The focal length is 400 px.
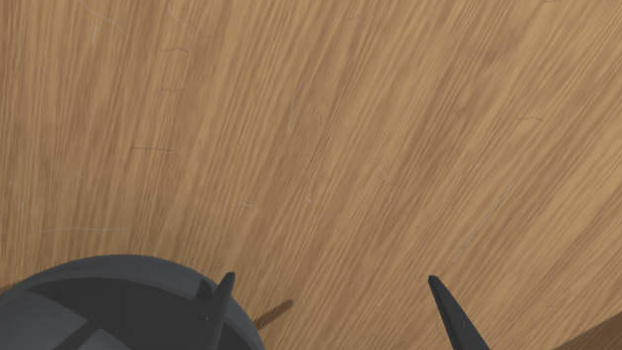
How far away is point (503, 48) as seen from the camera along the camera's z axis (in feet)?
0.560

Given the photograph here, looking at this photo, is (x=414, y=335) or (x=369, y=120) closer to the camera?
(x=369, y=120)

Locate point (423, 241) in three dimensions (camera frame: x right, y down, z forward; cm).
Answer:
(6.1, 3.5, 21.4)

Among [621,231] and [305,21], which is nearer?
[305,21]

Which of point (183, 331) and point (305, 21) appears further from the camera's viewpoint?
point (183, 331)

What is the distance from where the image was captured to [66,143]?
0.624 feet

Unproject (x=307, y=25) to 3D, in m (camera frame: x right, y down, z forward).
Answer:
(-0.001, -0.063, 0.167)

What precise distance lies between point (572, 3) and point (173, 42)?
0.166m

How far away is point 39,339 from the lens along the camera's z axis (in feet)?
0.710

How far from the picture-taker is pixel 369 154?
0.192 metres

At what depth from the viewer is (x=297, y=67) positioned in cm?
17.4

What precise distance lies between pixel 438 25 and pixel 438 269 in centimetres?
13.0

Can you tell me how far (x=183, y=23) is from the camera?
16.6 centimetres

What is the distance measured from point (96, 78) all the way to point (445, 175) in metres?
0.169

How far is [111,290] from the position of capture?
0.224m

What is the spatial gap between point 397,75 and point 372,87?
0.49 inches

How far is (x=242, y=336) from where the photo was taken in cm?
17.7
